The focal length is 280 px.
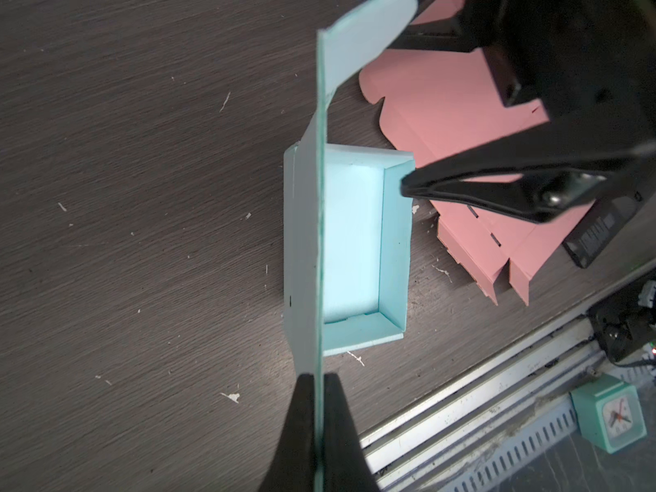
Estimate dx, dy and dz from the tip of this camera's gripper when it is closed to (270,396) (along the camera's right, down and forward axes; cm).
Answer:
(-5.7, 10.3, 20.3)

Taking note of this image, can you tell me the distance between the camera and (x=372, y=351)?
32.1 centimetres

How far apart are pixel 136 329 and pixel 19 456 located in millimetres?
144

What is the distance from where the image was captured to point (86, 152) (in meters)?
0.26

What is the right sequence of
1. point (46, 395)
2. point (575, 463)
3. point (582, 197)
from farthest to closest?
point (575, 463), point (46, 395), point (582, 197)

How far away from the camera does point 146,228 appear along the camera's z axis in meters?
0.27

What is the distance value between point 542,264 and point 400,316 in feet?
0.72

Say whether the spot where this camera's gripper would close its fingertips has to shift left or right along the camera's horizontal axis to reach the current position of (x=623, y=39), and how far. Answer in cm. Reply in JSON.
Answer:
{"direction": "right", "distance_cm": 11.0}

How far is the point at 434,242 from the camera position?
0.34 metres

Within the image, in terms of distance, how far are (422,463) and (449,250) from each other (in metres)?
0.23

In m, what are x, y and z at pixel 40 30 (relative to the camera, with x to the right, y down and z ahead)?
(-0.283, -0.197, 0.249)

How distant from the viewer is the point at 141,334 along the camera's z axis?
0.27 metres

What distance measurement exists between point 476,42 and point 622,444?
0.46 metres

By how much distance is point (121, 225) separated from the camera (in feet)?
0.87

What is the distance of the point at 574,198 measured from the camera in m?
0.13

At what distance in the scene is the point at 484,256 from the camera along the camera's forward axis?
1.134ft

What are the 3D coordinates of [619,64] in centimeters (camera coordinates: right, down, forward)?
(10.5, -6.2, 10.2)

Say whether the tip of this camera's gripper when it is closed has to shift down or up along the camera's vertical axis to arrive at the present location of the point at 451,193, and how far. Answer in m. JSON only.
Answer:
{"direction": "up", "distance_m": 0.072}

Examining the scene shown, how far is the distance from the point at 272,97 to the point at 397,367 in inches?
12.52

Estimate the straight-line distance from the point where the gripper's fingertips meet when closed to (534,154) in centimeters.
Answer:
11.6

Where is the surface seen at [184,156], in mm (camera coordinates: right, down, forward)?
(-151, -88, 278)

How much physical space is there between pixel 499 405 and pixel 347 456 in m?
0.38

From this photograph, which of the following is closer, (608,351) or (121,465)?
(121,465)

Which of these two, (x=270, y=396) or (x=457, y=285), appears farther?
(x=457, y=285)

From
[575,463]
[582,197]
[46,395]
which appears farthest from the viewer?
[575,463]

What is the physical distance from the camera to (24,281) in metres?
0.25
